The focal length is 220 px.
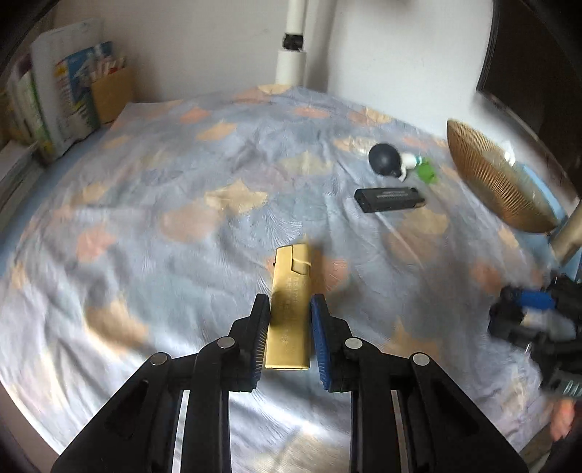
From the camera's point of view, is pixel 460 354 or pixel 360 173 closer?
pixel 460 354

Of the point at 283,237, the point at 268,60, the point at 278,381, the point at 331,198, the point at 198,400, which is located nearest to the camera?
the point at 198,400

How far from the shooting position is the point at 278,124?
0.263 meters

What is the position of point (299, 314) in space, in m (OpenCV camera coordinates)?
(0.006, 0.038, 0.114)

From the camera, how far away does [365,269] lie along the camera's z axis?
15.7cm

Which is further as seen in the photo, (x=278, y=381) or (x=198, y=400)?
(x=278, y=381)

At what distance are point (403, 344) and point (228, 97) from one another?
0.399 meters

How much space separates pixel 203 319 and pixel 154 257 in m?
0.064

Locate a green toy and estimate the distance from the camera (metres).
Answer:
(427, 173), 0.233 metres

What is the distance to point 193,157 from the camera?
0.753ft

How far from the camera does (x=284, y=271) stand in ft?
0.446

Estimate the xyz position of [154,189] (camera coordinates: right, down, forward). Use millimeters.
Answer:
(-135, -54, 191)

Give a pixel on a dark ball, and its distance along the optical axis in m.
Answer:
(384, 156), 0.212 m

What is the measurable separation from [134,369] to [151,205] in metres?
0.143

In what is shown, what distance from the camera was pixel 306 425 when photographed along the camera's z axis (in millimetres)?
90

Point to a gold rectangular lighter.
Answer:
(290, 306)

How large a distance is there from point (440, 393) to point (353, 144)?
0.305 meters

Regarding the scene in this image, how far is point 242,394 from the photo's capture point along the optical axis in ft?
0.324

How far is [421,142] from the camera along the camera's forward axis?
330mm

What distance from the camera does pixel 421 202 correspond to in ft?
0.677

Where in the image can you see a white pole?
(293, 47)
